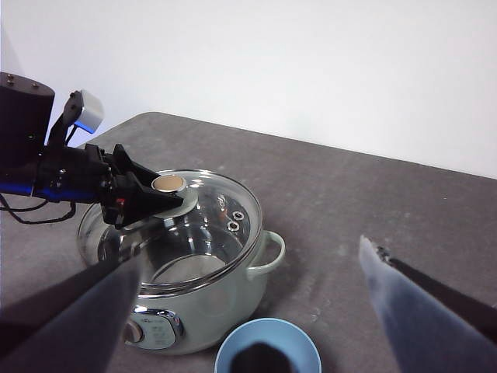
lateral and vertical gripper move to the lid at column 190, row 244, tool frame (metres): 0.101 to the left and 0.217 down
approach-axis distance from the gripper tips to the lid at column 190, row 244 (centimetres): 37.1
